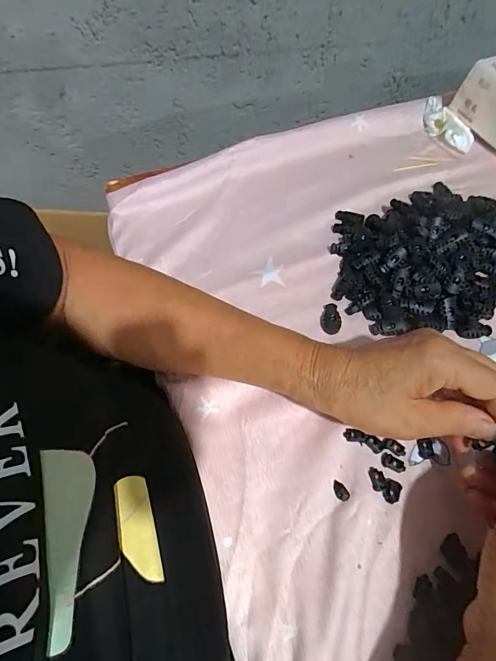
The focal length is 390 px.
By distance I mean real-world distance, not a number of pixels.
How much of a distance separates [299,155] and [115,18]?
0.406m

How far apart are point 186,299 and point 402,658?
27.3 cm

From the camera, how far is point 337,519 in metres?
0.280

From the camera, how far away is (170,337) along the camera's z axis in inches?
11.57

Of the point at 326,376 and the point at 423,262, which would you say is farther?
the point at 423,262

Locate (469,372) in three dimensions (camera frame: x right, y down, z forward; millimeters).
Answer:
(134, 25, 237)

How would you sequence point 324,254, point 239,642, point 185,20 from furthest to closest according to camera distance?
point 185,20 → point 324,254 → point 239,642

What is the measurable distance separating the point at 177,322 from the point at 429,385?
0.580 feet

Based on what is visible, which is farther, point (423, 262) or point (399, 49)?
point (399, 49)

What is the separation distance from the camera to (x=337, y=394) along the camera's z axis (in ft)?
0.839

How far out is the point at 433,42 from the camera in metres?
0.750

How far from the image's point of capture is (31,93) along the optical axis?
2.186ft

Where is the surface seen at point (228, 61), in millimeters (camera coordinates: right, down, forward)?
(-35, -480, 701)

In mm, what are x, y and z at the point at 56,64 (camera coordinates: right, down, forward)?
(-310, -432, 638)

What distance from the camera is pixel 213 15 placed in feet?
2.086

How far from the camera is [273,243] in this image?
410 mm

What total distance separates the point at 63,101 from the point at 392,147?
56.6 centimetres

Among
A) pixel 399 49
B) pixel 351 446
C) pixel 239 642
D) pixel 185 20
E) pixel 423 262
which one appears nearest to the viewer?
pixel 239 642

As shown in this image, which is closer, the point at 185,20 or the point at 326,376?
the point at 326,376

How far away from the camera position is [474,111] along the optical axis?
1.599 ft

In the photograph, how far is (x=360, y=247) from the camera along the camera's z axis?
0.388 m

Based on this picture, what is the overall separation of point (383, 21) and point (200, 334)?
0.737 meters

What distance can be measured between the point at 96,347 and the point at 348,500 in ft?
0.724
